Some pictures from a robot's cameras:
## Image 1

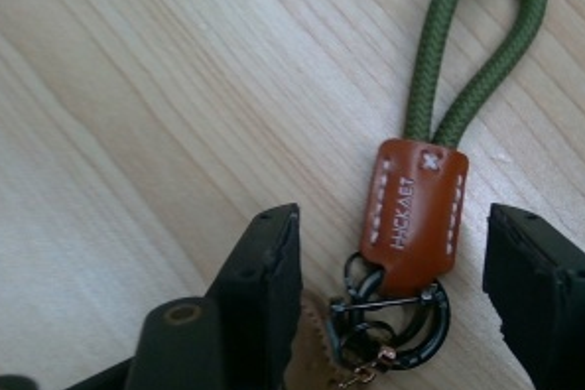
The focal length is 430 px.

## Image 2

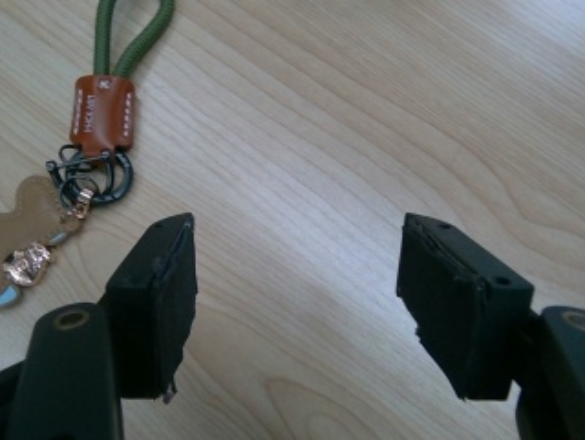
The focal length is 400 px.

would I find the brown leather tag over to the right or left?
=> Left
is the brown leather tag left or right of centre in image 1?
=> Right
